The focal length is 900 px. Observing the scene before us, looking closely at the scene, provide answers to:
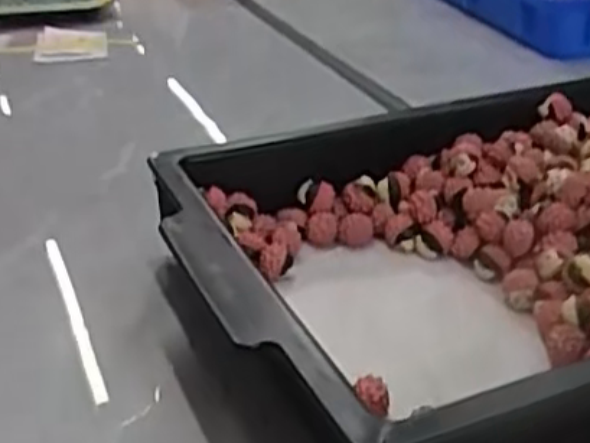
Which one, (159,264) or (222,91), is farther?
(222,91)

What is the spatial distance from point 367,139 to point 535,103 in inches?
5.22

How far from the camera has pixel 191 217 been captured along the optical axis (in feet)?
1.47

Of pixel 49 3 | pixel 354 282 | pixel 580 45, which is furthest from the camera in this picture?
pixel 49 3

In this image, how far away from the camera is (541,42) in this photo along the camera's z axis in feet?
2.87

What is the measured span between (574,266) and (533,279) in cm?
2.7

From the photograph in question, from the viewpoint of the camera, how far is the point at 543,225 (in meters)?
0.49

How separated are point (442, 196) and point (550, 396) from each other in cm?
22.9

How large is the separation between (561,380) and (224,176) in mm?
259

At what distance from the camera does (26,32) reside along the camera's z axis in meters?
0.99

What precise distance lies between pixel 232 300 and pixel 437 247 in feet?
0.56

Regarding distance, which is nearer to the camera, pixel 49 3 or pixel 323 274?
pixel 323 274

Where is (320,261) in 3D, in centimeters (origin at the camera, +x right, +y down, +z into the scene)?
(1.5, 2.3, 52.2)

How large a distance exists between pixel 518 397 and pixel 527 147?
0.878ft

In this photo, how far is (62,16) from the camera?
0.99m

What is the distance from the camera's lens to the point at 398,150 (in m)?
0.56

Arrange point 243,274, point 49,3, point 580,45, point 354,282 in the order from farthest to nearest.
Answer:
point 49,3 > point 580,45 > point 354,282 > point 243,274

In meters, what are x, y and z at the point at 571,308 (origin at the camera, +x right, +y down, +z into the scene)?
(0.135, 0.042, 0.436)

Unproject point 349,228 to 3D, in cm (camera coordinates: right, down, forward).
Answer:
(3.3, 0.4, 53.7)

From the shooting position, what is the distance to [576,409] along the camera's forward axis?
0.33 m

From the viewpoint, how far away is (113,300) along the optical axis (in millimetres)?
486

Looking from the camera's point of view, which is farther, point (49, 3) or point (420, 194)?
point (49, 3)

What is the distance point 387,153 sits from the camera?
0.56 meters
